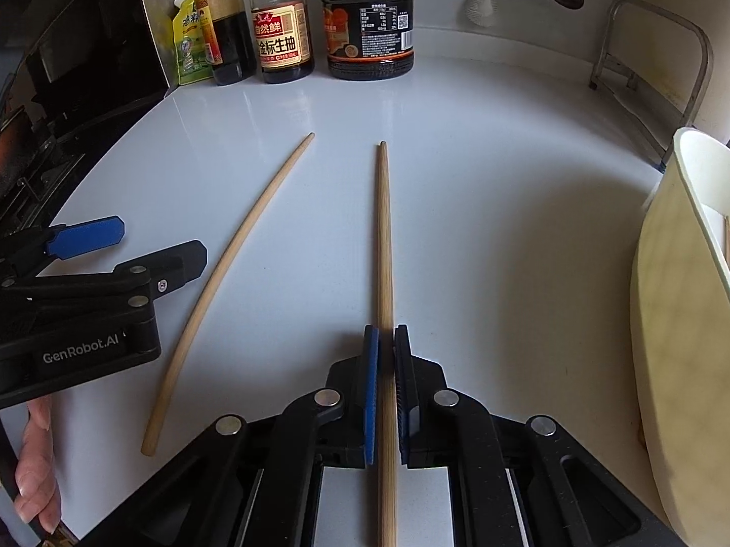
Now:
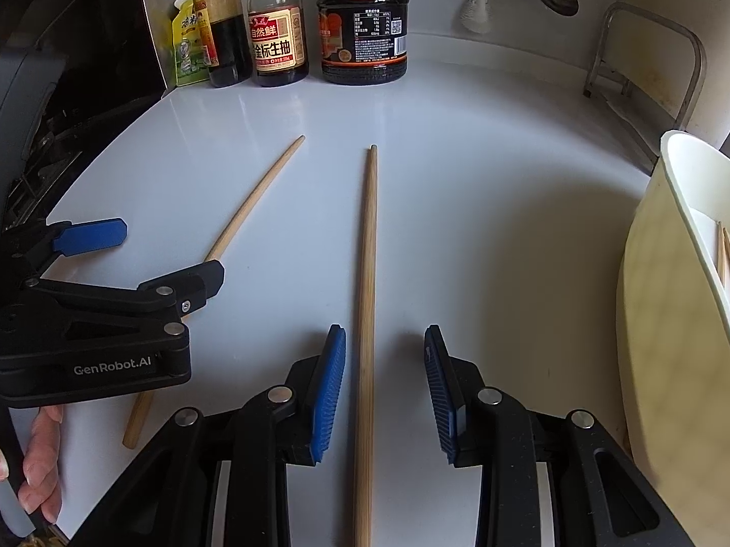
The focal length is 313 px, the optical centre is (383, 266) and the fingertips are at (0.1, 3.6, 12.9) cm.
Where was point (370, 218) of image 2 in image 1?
[384, 216]
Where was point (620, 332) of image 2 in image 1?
[634, 332]
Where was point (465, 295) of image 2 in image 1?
[480, 295]
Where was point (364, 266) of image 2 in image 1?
[381, 265]
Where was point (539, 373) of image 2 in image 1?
[554, 374]
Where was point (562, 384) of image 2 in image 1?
[576, 385]
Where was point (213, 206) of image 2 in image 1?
[224, 207]
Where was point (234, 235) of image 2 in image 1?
[247, 236]
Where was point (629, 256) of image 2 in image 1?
[643, 255]
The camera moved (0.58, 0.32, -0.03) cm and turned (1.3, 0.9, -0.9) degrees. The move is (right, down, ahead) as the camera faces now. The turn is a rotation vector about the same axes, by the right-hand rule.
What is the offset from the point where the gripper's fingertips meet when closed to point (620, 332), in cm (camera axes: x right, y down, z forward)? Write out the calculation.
Same point in image 1: (634, 332)
Lens distortion: noticeable, but triangulation still works here
Corrected for the turn = (634, 332) rotated by (-1.3, -0.9, 0.9) degrees = (626, 342)
Disparity in y = 342 − 332 = 10 px
Pixels from centre = 342 − 266 = 76 px
Depth = (focal length × move down − pixels from centre × move ahead) / disparity = (313 × 0.32 − 76 × (-0.03)) / 10 = (100.16 − (-2.28)) / 10 = 102.44 / 10 = 10.2 cm
Right of the camera ≈ 10.0 cm
Down from the camera ≈ 2.8 cm
From the fingertips = (right, down, depth) − fingertips = (10.0, 2.8, 10.2) − (0.1, 3.6, 12.9) = (9.9, -0.8, -2.7) cm
If I closed now, would that point be between the fingertips? no
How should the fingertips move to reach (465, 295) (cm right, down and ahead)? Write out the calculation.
Same point in image 1: (480, 295)
Lens distortion: too large to triangulate
Estimated depth ≈ 14.2 cm
Right of the camera = (x − centre x) × depth / focal length = (465 − 383) × 14.2 / 313 = 3.7 cm
Down from the camera = (y − centre y) × depth / focal length = (295 − 266) × 14.2 / 313 = 1.3 cm
From the fingertips = (right, down, depth) − fingertips = (3.7, 1.3, 14.2) − (0.1, 3.6, 12.9) = (3.6, -2.3, 1.3) cm
If I closed now, would that point be between the fingertips? no
